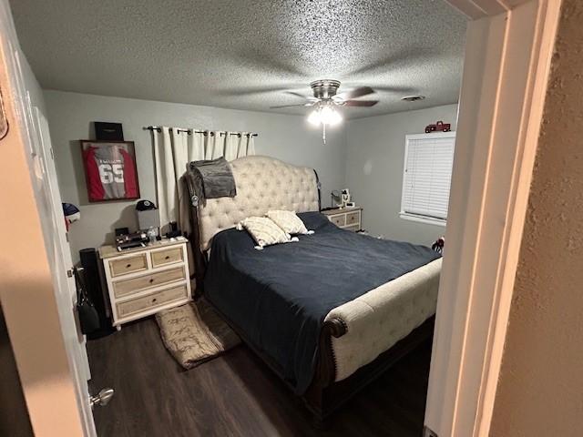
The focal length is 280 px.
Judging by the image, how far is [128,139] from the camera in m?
2.91

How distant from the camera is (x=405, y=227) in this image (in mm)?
4270

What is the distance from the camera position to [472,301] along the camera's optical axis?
0.56 m

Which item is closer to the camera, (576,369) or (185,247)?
(576,369)

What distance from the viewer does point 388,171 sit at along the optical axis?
4352 mm

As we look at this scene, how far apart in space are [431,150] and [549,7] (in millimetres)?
3760

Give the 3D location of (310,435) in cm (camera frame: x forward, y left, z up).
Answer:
(169, -11, -133)

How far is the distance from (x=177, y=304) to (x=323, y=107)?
8.32 feet

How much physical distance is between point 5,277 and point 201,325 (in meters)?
2.62

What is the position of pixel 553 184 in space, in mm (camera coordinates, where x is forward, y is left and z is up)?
(490, -466, 61)

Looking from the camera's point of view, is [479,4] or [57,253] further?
[57,253]

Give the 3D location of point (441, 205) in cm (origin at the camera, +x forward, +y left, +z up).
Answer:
(382, -208, 18)

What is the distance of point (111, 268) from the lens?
2596mm

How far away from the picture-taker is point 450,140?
11.8 feet

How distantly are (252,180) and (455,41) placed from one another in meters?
2.48

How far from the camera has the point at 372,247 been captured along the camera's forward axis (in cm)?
305

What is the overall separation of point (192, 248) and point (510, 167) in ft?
10.7

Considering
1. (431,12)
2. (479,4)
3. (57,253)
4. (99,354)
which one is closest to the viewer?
(479,4)

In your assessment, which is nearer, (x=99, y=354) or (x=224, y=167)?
(x=99, y=354)

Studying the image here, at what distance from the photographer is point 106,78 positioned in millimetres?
2156

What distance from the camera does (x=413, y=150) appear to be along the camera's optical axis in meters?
4.02

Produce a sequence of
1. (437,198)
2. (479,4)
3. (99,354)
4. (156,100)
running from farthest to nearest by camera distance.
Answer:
(437,198), (156,100), (99,354), (479,4)

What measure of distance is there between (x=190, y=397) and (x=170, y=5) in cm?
233
